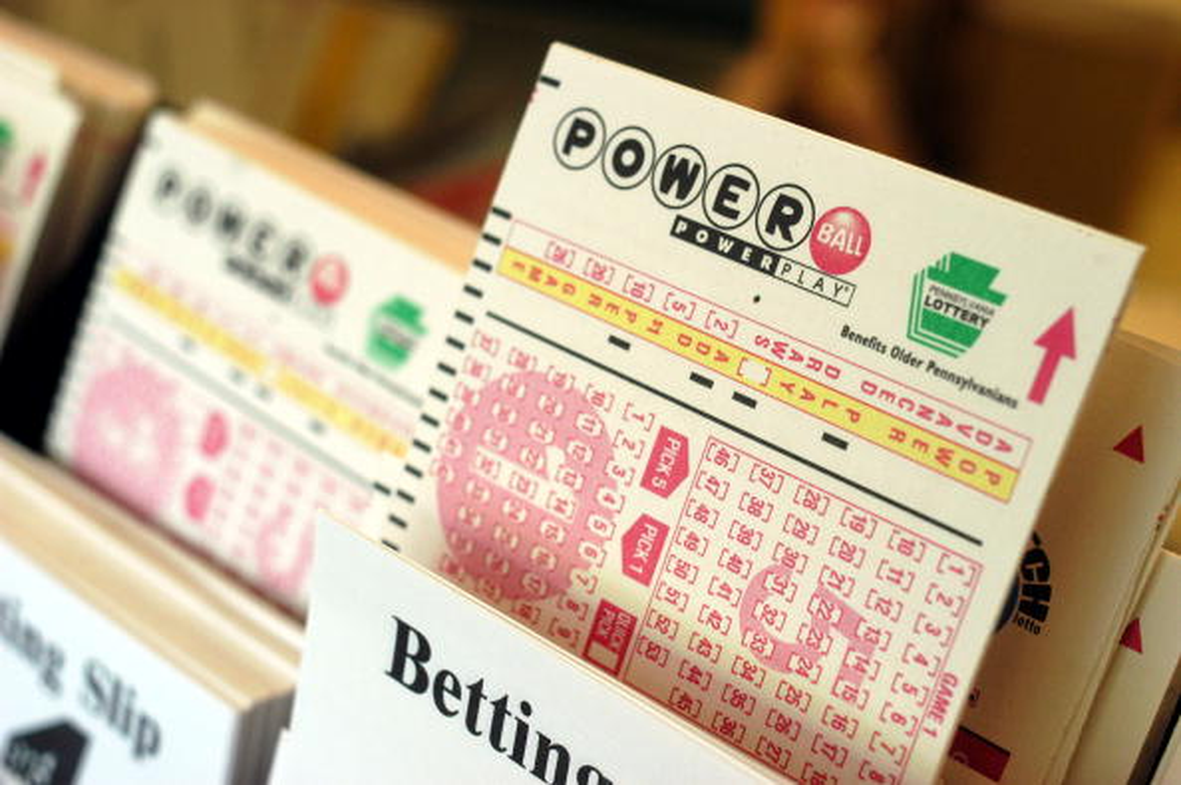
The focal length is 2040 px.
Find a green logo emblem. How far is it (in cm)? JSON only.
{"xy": [953, 305], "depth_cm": 27.0}
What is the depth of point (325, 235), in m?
0.378
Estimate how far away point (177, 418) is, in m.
0.391
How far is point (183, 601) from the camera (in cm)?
35.2
